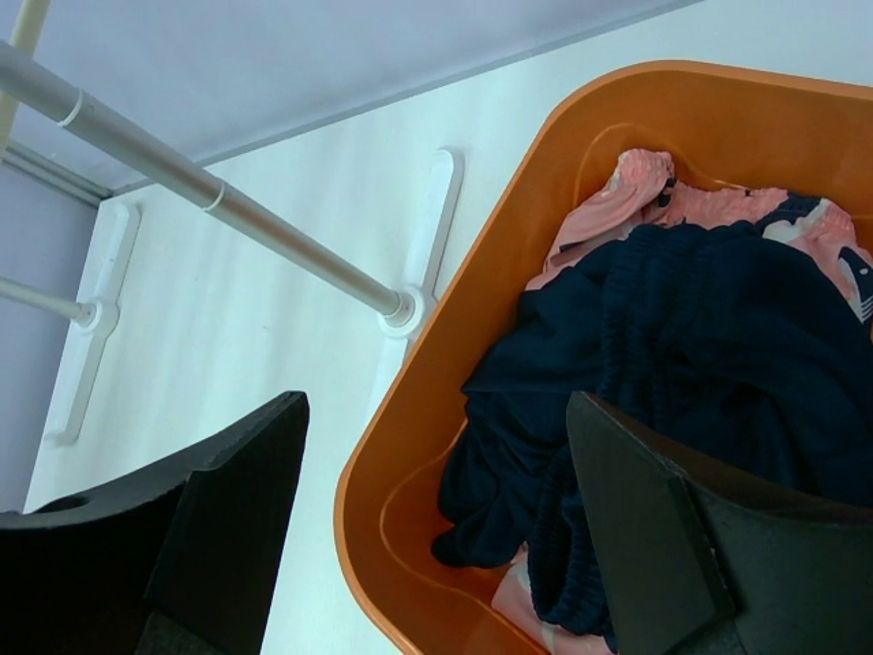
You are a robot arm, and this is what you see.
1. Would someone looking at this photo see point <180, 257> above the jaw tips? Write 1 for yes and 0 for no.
1
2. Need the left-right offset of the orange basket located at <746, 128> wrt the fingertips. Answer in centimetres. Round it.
20 centimetres right
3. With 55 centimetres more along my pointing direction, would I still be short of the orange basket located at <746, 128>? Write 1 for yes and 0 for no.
0
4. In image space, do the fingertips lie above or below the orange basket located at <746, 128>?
below
